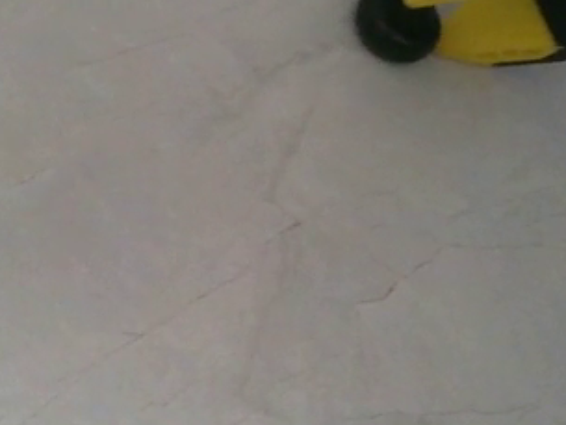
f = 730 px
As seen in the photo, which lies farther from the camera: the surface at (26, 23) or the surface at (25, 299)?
The farther one is the surface at (26, 23).

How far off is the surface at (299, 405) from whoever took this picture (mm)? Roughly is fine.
Approximately 311 mm.

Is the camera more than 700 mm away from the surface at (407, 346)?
No

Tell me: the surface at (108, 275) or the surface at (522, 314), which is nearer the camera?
It's the surface at (108, 275).

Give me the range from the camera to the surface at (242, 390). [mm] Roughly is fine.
The surface at (242, 390) sits about 301 mm away.

